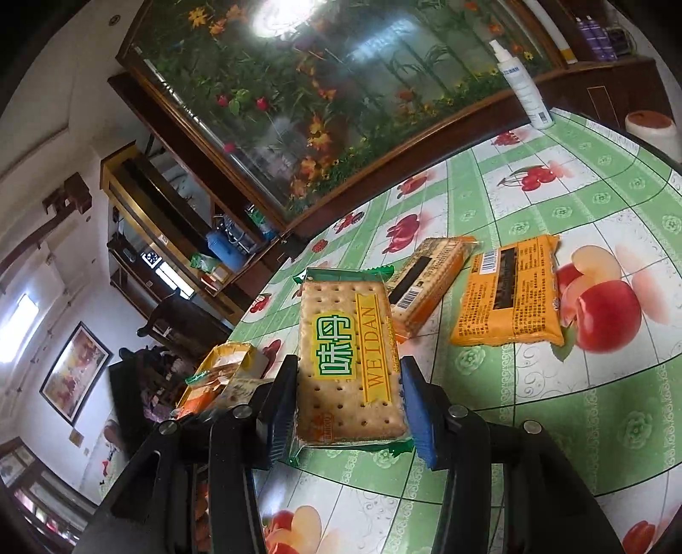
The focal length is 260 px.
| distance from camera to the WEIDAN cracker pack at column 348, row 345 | 116 millimeters. |
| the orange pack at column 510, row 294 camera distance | 145 millimeters. |
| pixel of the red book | No red book in this image. |
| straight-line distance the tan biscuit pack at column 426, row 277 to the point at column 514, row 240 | 90 millimeters. |
